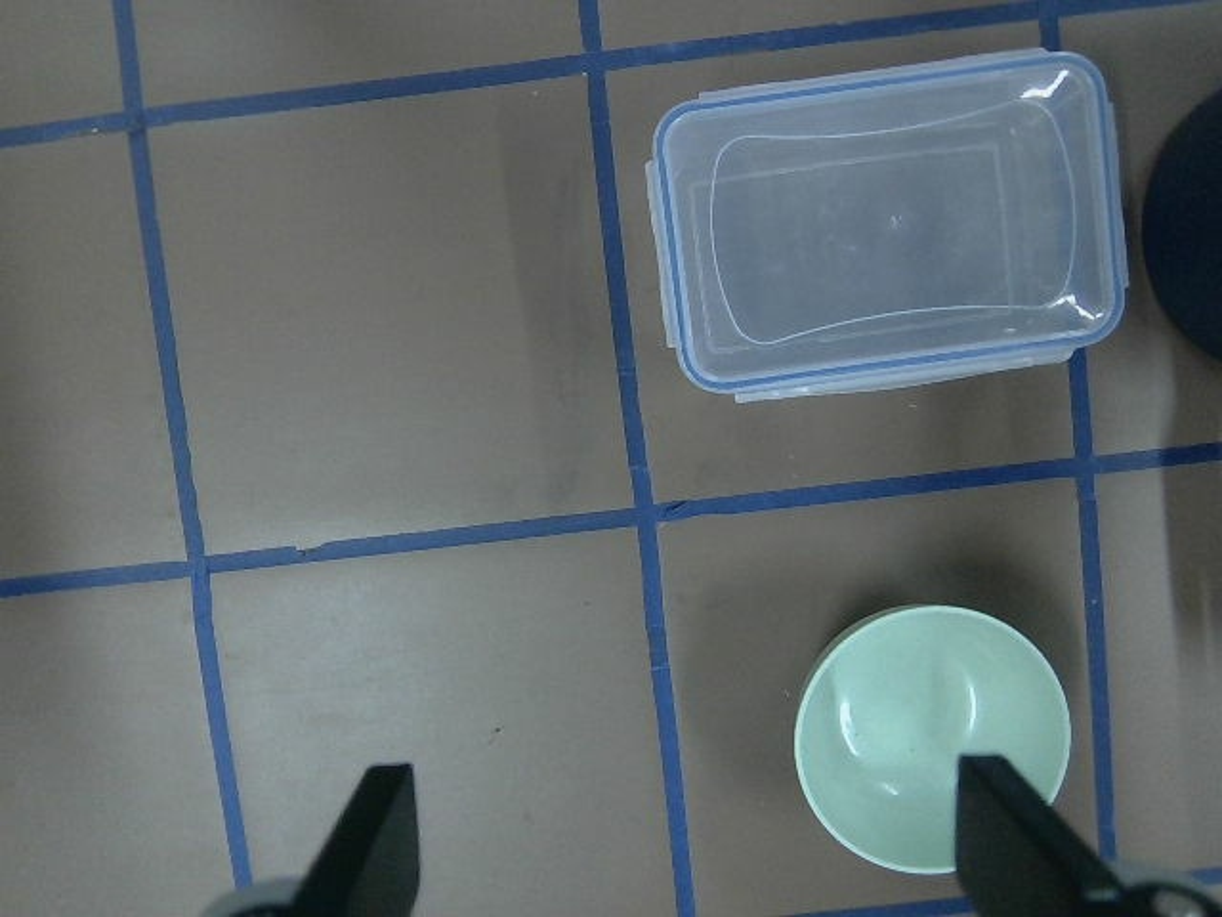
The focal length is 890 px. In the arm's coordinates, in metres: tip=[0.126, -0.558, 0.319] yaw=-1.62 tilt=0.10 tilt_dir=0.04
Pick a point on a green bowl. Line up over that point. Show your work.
Green bowl: pixel (919, 686)
Going straight down, the gripper lands at: (644, 555)
Gap right in the picture ~ 0.147 m
Gap up in the picture ~ -0.073 m
Picture right, in the arm's axes = (cos(yaw), sin(yaw)) = (cos(-1.62), sin(-1.62)) = (-0.049, -0.999)
Picture up, in the arm's axes = (-sin(yaw), cos(yaw)) = (0.999, -0.049)
Move = gap right * picture right + gap up * picture up = 0.147 * (-0.049, -0.999) + (-0.073) * (0.999, -0.049) = (-0.080, -0.143) m
Goal = tip + move = (0.126, -0.558) + (-0.080, -0.143) = (0.046, -0.701) m
Length of the move = sqrt((-0.080)**2 + (-0.143)**2) = 0.164 m
Lined up before the move (within 0.02 m)? 0.164 >= 0.02, so no
